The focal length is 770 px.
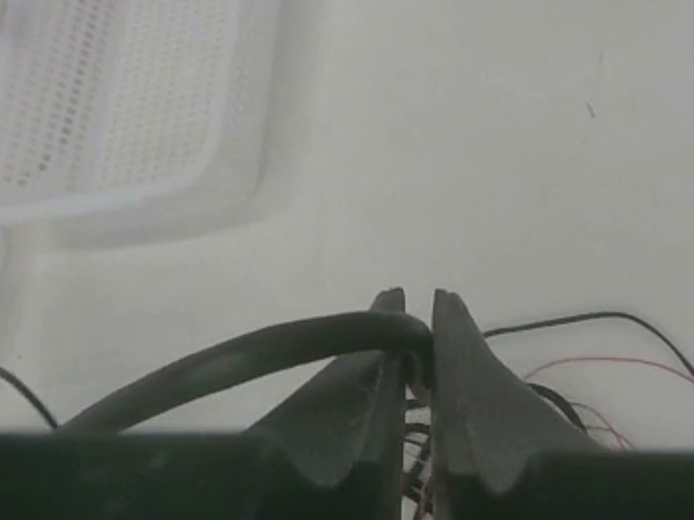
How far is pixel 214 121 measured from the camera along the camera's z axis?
547mm

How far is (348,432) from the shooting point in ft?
0.262

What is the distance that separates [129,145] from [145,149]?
0.021 metres

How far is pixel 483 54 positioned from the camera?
59.3cm

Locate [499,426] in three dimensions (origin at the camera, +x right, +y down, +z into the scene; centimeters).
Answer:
(1.6, 1.7, 8.0)

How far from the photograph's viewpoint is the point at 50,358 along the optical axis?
698 mm

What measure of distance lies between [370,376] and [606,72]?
501 mm

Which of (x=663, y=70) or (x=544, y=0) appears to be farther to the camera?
(x=544, y=0)

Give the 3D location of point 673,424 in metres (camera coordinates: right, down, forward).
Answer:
(0.194, 0.097, 0.441)

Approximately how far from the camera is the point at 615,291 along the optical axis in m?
0.483

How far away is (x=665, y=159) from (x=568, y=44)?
0.409 ft

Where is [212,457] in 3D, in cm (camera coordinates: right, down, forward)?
(-0.6, 0.8, 3.4)

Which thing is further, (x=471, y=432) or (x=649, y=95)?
(x=649, y=95)

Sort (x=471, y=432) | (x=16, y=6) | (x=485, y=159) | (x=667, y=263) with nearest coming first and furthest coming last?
(x=471, y=432), (x=667, y=263), (x=485, y=159), (x=16, y=6)

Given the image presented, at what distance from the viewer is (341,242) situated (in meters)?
0.596

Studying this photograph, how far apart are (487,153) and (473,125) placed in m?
0.028

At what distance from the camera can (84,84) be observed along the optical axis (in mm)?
755

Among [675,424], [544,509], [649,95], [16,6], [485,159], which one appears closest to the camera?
[544,509]

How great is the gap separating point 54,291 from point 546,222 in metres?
0.453

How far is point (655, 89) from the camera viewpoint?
51.6 cm

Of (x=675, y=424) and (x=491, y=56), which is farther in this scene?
(x=491, y=56)

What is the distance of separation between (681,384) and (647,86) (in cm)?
21.3

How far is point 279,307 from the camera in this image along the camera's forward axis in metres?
0.602
